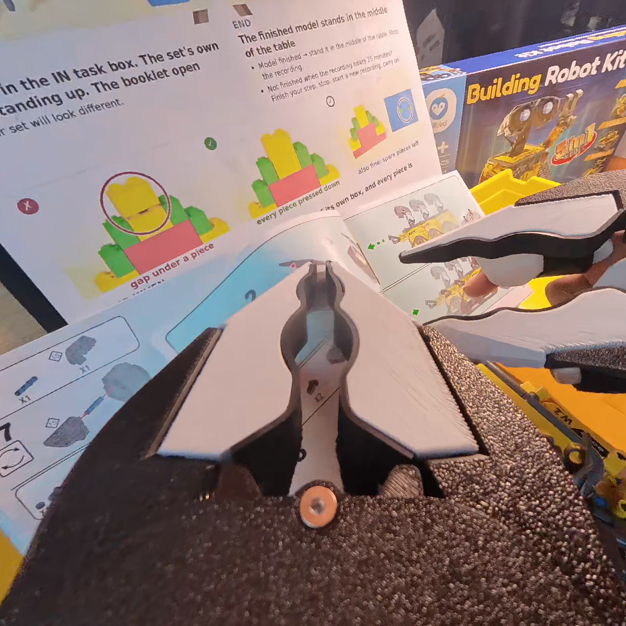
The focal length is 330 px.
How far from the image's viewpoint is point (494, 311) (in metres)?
0.148

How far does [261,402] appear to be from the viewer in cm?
7.5

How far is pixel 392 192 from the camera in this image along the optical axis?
0.237m

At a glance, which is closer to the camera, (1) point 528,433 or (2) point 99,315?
(1) point 528,433

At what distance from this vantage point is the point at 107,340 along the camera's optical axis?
0.517ft

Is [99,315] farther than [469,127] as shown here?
No

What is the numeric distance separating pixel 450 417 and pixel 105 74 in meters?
0.195

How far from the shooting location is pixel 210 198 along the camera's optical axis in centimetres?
17.8

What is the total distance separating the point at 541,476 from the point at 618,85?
21.50 inches

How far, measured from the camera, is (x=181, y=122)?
0.164 meters

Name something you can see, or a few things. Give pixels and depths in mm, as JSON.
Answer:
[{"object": "large printed sheet", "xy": [149, 88], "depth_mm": 156}, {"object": "kit box", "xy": [549, 101], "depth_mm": 364}]

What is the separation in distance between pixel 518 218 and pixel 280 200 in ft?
0.433

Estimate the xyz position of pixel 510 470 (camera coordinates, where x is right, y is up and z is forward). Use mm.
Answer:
(37, -30, 61)

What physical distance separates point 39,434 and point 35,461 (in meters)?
0.013

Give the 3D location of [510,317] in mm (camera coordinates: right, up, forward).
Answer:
(89, -2, 142)

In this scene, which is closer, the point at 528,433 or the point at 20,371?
the point at 528,433

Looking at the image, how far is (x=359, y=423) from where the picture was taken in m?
0.071

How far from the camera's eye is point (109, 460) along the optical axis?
0.214ft
